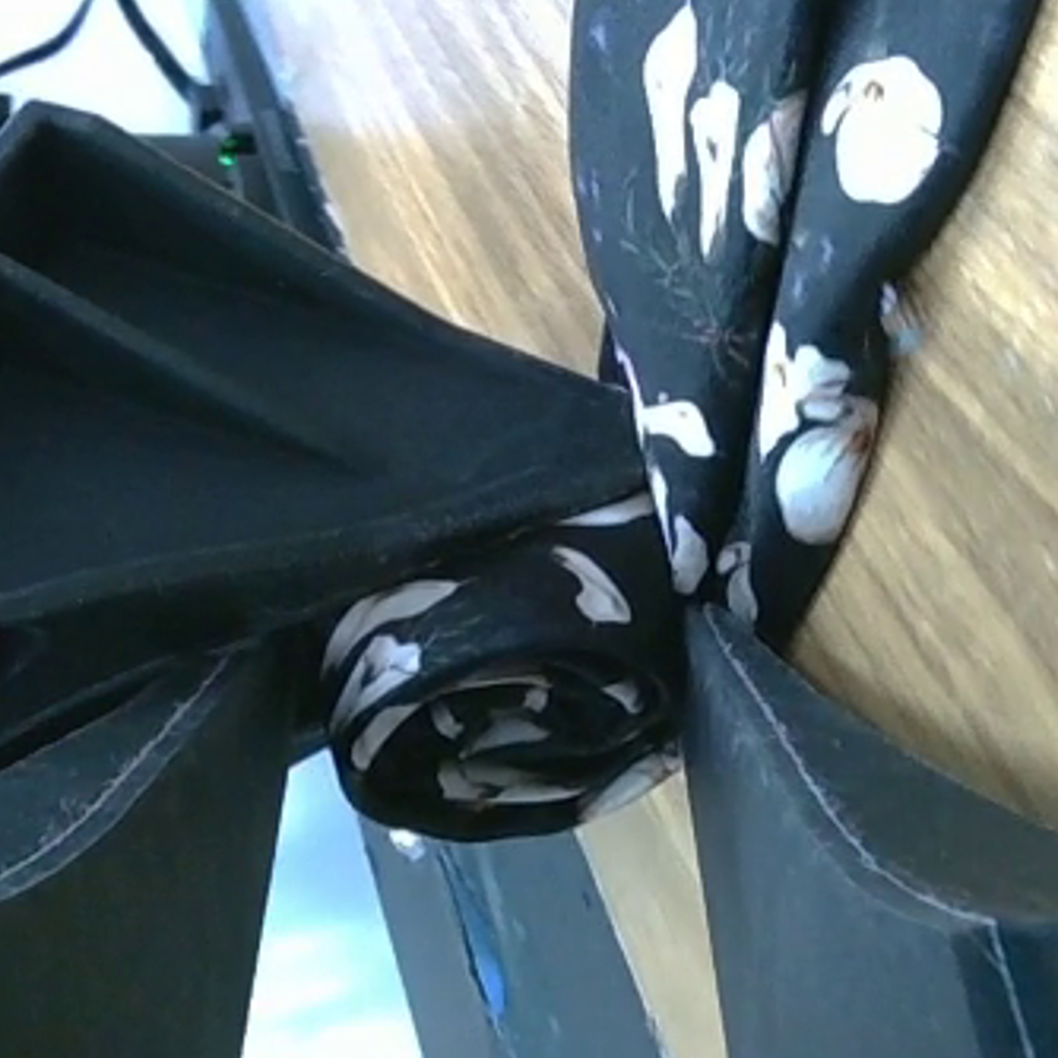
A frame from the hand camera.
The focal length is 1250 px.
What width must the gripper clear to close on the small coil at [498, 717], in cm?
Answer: Roughly 4.0 cm.
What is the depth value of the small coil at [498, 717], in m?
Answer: Roughly 0.136 m.
